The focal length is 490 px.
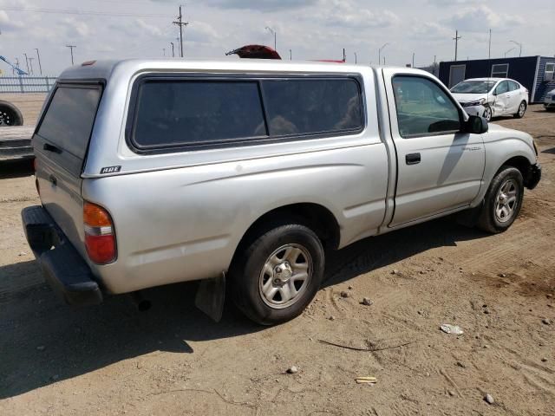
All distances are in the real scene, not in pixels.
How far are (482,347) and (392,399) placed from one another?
0.93 meters

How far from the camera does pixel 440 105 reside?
4660 millimetres

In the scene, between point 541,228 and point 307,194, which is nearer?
point 307,194

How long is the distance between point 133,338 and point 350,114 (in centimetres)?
241

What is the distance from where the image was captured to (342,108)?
12.8 ft

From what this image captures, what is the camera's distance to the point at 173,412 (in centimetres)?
282

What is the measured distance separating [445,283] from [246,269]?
80.6 inches

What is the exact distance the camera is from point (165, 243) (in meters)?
2.97

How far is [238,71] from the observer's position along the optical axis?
10.9 ft

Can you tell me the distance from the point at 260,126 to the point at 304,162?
41 cm

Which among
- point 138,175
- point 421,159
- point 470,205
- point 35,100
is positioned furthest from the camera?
point 35,100

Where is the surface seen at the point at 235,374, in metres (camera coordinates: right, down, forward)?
(-0.27, 1.08, 3.17)

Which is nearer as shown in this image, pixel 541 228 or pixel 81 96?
pixel 81 96

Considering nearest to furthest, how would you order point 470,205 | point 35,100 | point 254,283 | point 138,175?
point 138,175 → point 254,283 → point 470,205 → point 35,100

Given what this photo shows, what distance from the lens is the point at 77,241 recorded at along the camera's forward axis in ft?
10.1

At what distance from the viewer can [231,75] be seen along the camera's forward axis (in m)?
3.28

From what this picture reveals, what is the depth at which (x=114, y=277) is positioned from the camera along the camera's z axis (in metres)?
2.87

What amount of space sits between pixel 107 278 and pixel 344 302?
2.02 m

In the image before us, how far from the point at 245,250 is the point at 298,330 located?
2.64 ft

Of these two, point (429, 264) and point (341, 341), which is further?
point (429, 264)

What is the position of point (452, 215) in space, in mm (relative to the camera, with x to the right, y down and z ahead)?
(2186, 92, 6102)

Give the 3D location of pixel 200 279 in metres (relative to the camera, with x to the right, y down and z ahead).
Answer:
(-0.52, 0.48, 3.30)

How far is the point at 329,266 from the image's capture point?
4812 mm
